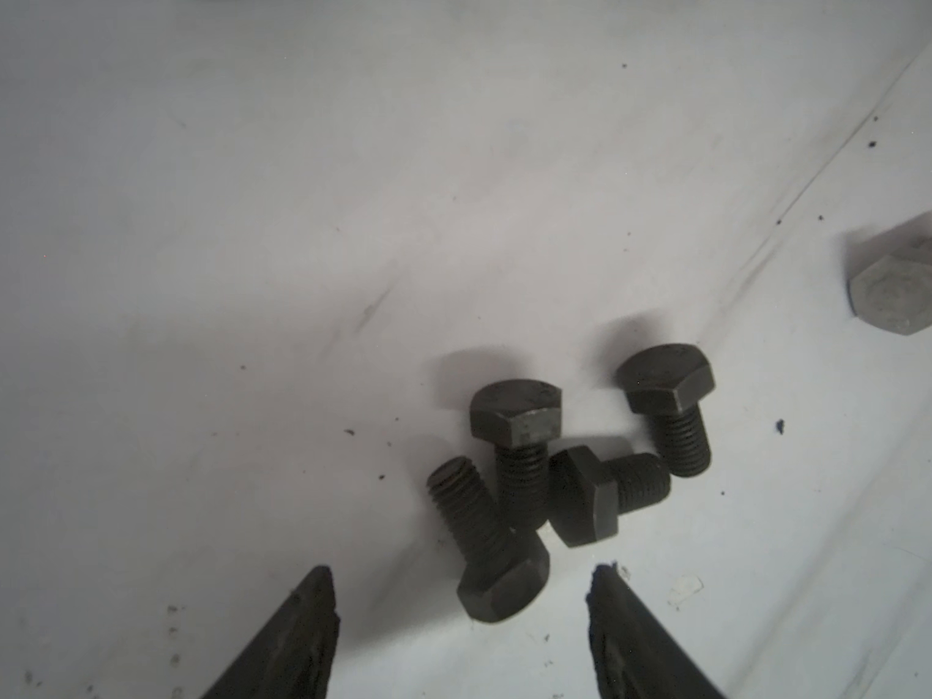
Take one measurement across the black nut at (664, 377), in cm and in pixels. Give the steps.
Physical size ≈ 2.0 cm
Edges: (650, 348), (682, 412)
Size in the image = √((682 − 650)² + (412 − 348)²) = 72 px
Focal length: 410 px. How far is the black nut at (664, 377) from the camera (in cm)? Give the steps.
Depth = focal length × physical size / size in the image = 410 × 2.0 / 72 = 11.4 cm
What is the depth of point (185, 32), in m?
0.091
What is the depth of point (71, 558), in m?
0.091
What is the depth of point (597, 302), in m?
0.120
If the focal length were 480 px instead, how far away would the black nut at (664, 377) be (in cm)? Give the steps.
Depth = focal length × physical size / size in the image = 480 × 2.0 / 72 = 13.3 cm
